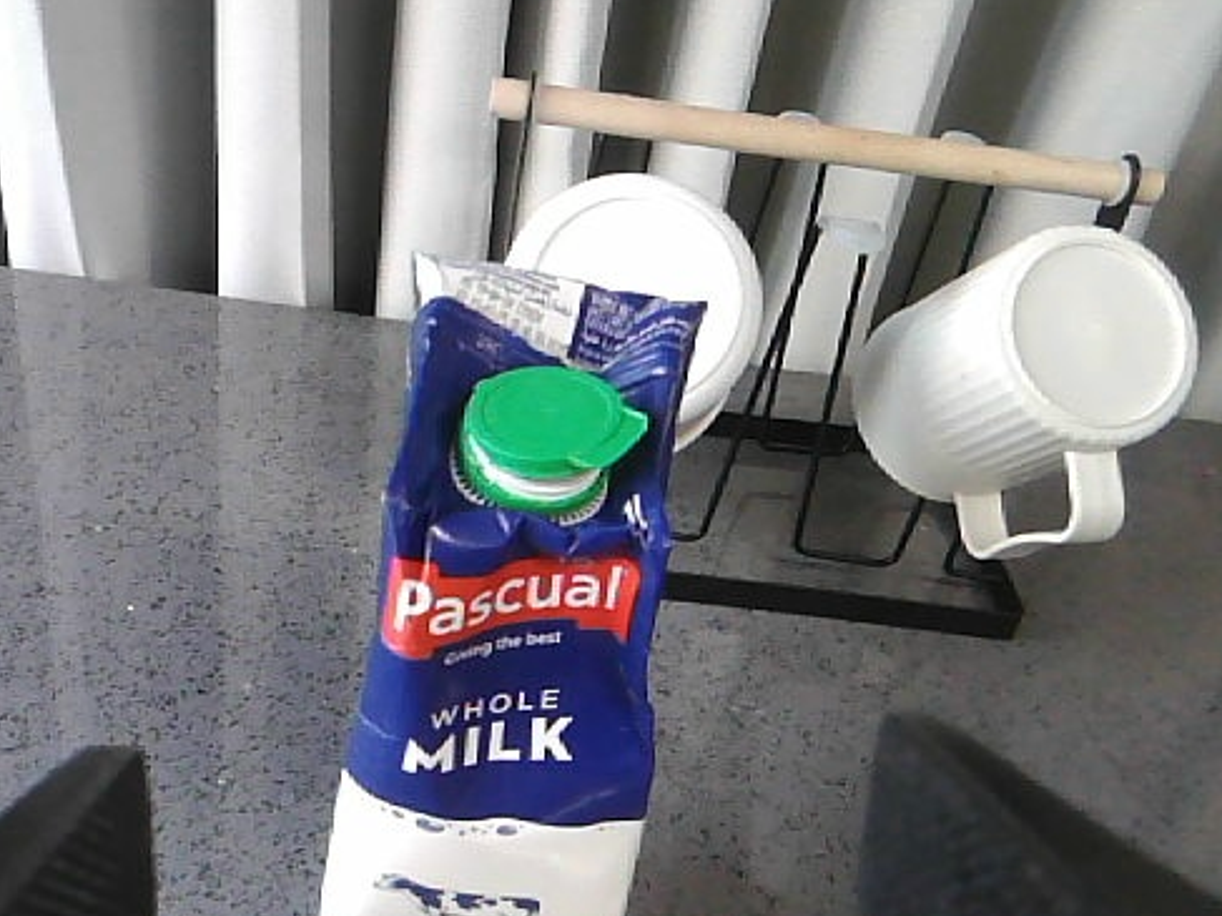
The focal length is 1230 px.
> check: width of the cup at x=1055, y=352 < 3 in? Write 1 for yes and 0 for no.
0
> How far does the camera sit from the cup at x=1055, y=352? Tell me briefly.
In camera coordinates, the cup at x=1055, y=352 has a depth of 40.4 cm.
